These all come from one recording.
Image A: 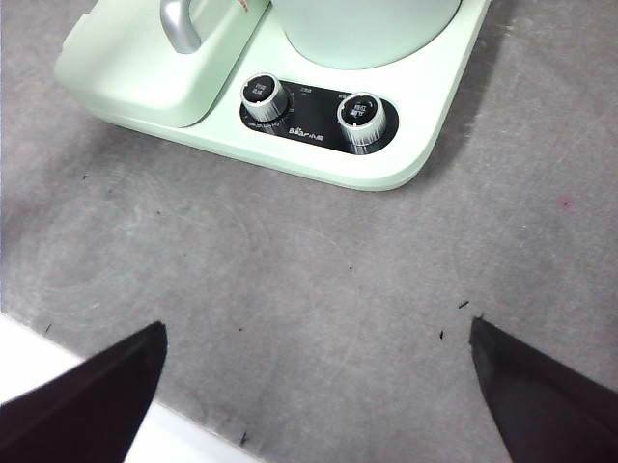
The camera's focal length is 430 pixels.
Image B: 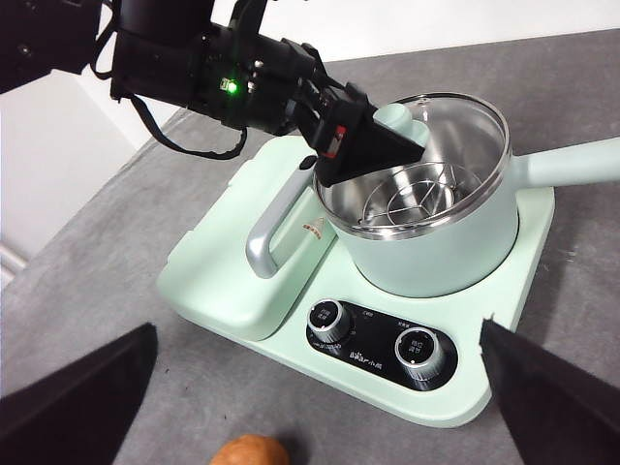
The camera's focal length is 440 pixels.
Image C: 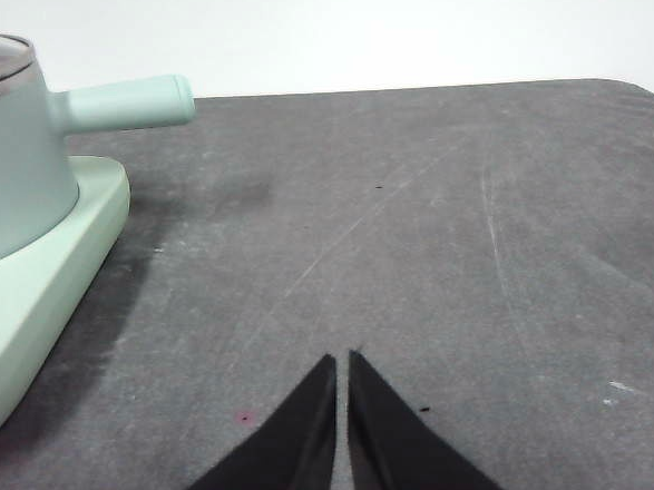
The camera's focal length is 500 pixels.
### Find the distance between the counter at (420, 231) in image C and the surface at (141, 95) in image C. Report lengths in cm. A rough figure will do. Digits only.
22

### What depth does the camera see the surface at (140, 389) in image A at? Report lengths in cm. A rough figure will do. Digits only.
11

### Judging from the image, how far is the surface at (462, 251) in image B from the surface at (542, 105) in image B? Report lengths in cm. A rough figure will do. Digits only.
32

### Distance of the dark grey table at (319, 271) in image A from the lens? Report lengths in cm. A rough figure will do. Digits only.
35

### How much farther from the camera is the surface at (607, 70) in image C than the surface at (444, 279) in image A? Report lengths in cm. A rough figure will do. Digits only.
39

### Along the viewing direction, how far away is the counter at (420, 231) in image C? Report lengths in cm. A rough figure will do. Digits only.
39

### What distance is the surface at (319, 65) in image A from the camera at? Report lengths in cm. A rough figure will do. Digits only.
36

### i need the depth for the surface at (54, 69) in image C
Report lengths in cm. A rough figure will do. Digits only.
68

